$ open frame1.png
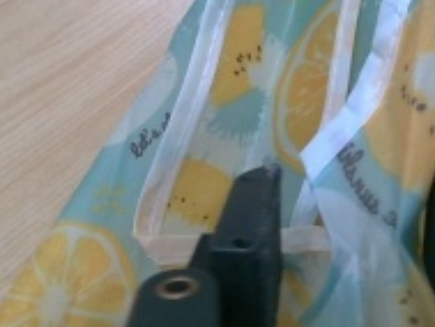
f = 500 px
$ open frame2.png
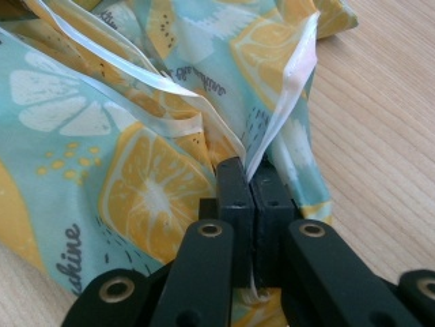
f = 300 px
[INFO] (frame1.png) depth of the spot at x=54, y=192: 19.6 cm.
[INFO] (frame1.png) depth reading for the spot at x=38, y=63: 23.1 cm.
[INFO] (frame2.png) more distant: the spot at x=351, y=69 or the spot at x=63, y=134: The spot at x=351, y=69.
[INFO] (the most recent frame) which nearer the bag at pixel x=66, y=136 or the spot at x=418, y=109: The bag at pixel x=66, y=136.
